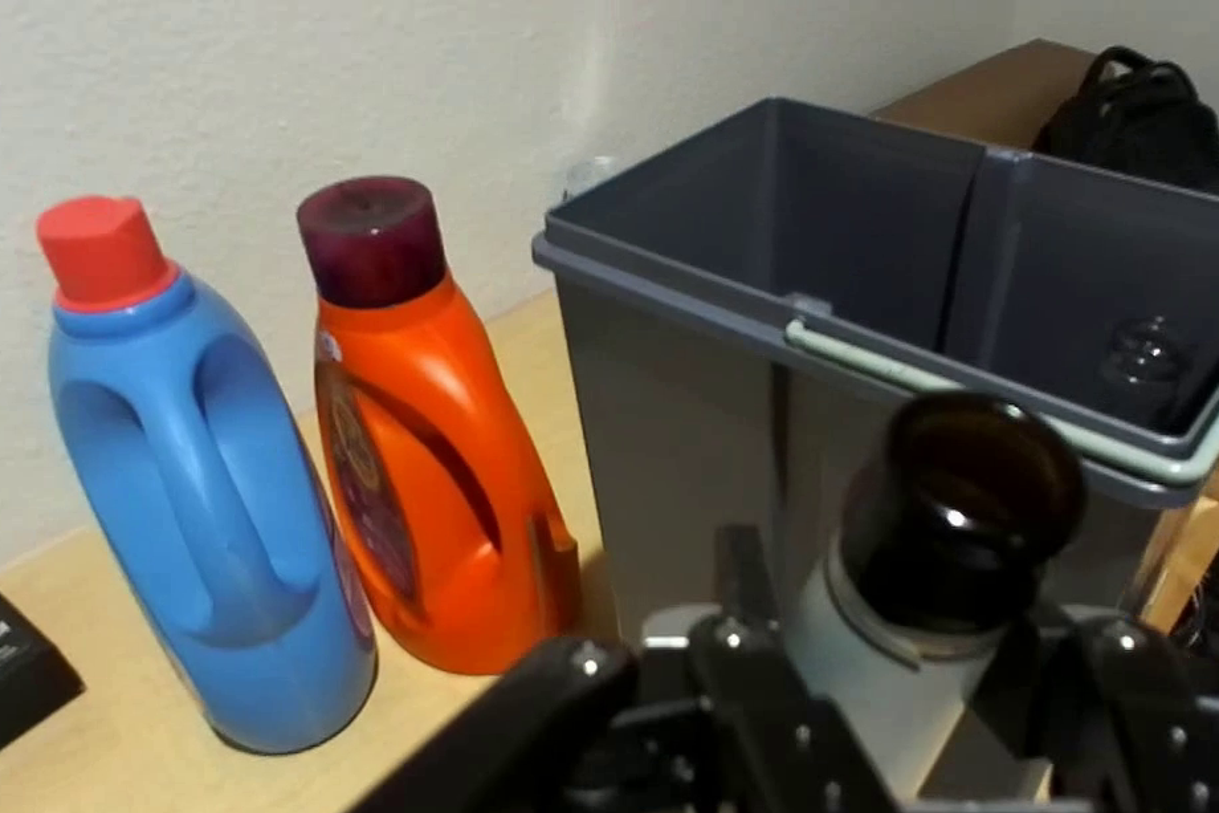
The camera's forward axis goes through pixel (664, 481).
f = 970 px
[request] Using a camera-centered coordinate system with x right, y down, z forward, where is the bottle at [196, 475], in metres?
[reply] (-0.228, -0.002, 0.472)
